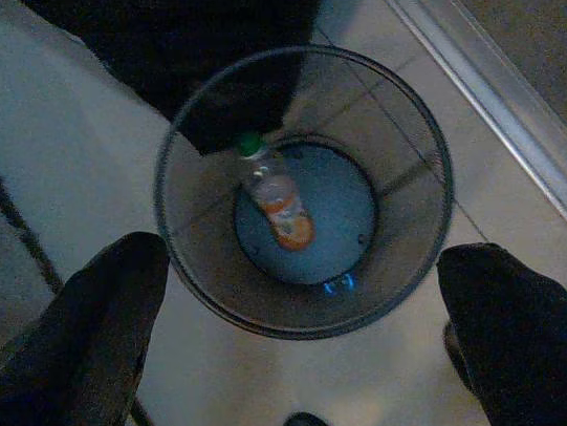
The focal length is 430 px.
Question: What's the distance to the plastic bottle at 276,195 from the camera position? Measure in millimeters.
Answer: Roughly 527 millimeters from the viewpoint.

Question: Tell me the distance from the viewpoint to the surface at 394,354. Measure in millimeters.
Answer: Its depth is about 590 millimeters.

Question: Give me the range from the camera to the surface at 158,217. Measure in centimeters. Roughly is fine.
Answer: Roughly 37 centimeters from the viewpoint.

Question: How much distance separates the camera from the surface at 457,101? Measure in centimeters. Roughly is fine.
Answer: 62 centimeters from the camera.

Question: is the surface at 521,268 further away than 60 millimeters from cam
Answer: Yep.

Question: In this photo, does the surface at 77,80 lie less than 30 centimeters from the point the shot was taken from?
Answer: Nope.

